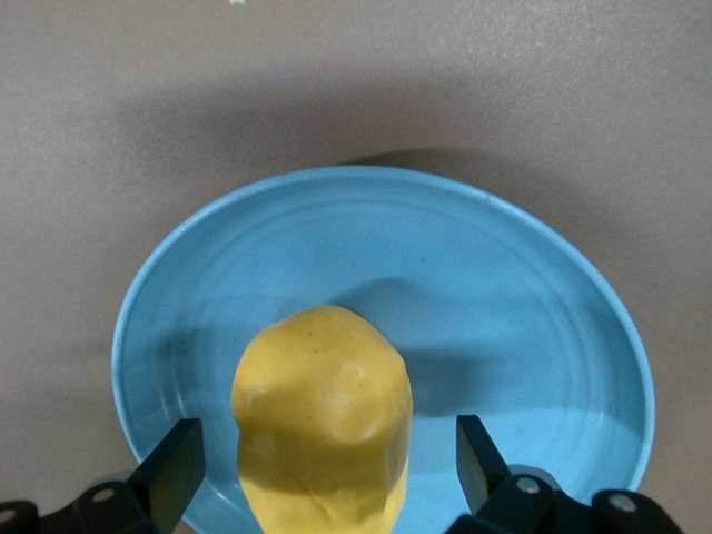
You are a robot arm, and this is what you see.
Prompt: How far is the blue plate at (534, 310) from my fingertips? Report lengths in cm. Round it.
Response: I estimate 9 centimeters.

Prompt: How far off is the potato from the hand's fingertips? Report lengths in cm. Round it.
Response: Around 4 centimeters to the potato.

